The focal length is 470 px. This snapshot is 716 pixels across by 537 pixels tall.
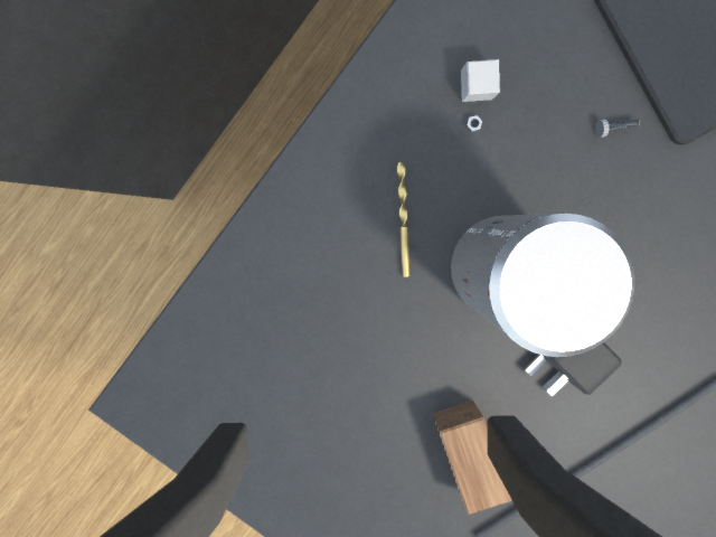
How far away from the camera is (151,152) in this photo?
0.930m

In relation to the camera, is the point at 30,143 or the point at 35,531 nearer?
the point at 30,143

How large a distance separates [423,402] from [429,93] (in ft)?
0.743

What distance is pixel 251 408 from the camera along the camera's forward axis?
0.356 metres

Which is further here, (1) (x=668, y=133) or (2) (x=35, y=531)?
(2) (x=35, y=531)

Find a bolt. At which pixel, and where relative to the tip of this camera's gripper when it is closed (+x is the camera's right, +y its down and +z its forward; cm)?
(605, 126), offset (16.8, -14.1, 20.3)

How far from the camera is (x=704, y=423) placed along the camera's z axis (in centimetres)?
35.6

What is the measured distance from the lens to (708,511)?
1.192ft

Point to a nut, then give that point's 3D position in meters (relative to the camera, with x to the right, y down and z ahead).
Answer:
[478, 121], at (0.085, -0.104, 0.330)

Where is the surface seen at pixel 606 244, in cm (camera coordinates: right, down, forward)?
(12.4, -1.2, 23.3)

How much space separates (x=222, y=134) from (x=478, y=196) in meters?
0.987

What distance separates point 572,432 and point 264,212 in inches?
11.23

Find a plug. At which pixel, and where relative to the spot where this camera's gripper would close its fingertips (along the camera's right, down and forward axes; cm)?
(578, 369), offset (14.7, 2.5, 19.8)

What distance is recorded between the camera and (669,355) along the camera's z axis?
0.351 m

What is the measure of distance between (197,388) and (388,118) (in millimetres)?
246

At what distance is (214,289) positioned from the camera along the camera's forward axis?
0.347 meters

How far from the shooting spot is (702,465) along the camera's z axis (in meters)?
0.360

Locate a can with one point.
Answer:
(546, 280)

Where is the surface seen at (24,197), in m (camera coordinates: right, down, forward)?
(-0.854, -0.182, 1.199)

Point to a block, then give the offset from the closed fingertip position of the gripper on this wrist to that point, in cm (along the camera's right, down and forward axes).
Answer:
[470,457], offset (7.5, 8.7, 20.5)

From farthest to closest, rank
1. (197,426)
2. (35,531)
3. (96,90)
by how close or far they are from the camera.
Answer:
(35,531) → (96,90) → (197,426)

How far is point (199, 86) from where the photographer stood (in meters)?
0.919
